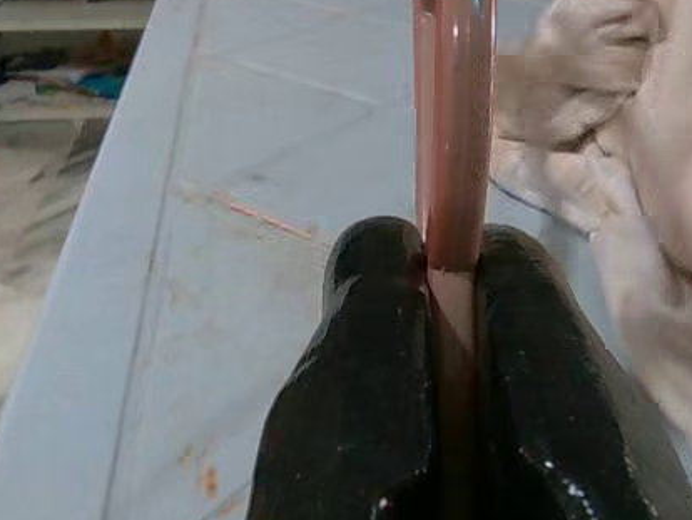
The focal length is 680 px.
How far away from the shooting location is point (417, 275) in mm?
80

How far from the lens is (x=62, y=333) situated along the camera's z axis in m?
0.207

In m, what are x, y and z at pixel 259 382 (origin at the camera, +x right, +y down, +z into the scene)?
(-0.024, 0.034, 0.194)

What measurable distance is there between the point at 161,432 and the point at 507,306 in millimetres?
133

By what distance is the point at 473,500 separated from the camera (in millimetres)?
71

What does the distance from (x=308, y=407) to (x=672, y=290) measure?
0.178 m

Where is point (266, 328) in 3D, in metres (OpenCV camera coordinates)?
(-0.024, 0.021, 0.211)

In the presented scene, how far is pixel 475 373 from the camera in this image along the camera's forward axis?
75 millimetres

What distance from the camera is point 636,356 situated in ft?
0.651

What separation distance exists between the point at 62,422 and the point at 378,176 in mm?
150

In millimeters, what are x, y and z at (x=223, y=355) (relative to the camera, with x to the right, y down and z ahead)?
(-35, 27, 202)

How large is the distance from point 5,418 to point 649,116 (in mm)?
211

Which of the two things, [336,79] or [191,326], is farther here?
[336,79]

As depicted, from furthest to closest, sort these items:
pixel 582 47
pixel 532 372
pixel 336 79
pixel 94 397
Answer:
pixel 336 79 → pixel 582 47 → pixel 94 397 → pixel 532 372

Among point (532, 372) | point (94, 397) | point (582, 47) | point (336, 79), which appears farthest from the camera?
point (336, 79)

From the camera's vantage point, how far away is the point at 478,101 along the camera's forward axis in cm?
7.4

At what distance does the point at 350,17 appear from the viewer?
0.448 meters

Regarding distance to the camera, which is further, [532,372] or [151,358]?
[151,358]

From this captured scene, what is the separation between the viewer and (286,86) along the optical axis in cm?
35.1

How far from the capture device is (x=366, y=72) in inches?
14.49

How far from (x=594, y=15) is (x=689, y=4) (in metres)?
0.042

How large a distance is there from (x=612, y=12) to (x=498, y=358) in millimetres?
206

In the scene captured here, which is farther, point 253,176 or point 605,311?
point 253,176
